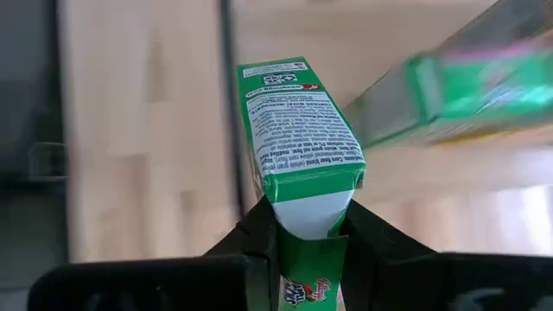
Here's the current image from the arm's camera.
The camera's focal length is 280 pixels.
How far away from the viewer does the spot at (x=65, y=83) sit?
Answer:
The depth is 378 mm.
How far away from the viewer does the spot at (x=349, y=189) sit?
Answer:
The depth is 78 mm.
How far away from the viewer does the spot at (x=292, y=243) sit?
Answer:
The depth is 81 mm.
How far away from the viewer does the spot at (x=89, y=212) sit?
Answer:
The depth is 365 mm.
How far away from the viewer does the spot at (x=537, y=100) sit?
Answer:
The depth is 152 mm.
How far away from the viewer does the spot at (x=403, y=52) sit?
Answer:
The depth is 281 mm.
